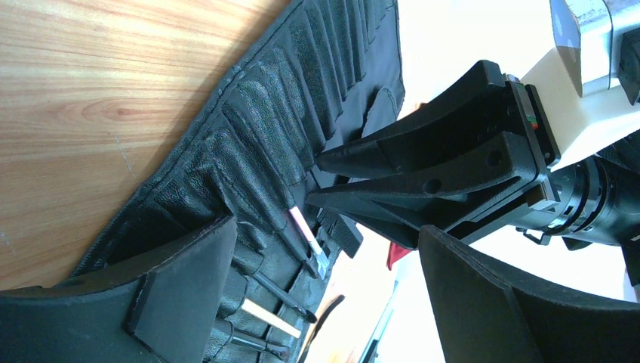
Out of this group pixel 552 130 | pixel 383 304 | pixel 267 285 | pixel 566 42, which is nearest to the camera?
pixel 566 42

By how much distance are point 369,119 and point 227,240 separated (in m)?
0.20

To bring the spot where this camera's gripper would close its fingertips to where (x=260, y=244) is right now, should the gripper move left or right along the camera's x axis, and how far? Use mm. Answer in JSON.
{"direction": "left", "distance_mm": 34}

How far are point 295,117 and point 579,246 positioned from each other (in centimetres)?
20.9

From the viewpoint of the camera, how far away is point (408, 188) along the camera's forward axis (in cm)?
17.4

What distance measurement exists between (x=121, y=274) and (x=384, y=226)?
0.16m

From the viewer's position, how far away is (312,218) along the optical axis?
239 millimetres

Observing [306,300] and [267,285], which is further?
[306,300]

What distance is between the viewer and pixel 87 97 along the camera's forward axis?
89mm

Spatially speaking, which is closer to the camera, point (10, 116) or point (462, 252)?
point (10, 116)

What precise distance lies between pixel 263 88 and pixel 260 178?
4.3cm

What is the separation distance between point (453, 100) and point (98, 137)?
16.1 centimetres

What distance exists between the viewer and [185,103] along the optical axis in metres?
0.12

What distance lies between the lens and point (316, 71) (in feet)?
0.60

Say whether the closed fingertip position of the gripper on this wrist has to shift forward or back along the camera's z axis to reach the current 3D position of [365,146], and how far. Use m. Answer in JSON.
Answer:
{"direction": "forward", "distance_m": 0.053}

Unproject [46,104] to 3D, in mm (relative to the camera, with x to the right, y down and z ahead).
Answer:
(-70, -20, 81)

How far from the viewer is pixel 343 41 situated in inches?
8.31

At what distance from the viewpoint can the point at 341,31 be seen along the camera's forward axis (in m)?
0.20

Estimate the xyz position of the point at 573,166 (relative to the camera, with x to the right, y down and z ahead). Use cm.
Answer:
(13.7, -1.0, 17.7)

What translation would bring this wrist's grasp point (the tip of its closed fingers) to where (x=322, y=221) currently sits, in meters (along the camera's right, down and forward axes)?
(-0.002, 0.009, 0.103)

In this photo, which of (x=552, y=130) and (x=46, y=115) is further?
(x=552, y=130)

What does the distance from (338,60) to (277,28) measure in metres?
0.07

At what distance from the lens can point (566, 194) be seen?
0.18 meters

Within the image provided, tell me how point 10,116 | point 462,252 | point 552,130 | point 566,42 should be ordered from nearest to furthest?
point 10,116, point 462,252, point 566,42, point 552,130

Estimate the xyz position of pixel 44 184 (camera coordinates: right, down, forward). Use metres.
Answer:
(-0.074, 0.000, 0.084)

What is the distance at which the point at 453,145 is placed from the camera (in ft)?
0.63

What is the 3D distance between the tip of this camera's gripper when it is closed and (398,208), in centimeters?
6.5
